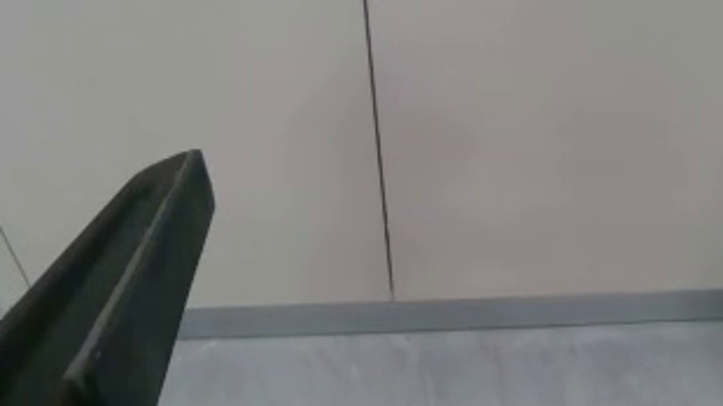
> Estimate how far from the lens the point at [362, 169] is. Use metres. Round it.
0.77 m
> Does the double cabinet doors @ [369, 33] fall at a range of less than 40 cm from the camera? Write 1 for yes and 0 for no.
0
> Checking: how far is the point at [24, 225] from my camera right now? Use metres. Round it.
0.82 m
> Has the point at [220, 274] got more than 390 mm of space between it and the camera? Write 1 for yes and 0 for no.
1
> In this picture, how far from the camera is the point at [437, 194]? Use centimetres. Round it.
79 cm
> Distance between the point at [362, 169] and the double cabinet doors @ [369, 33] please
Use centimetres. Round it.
15 cm
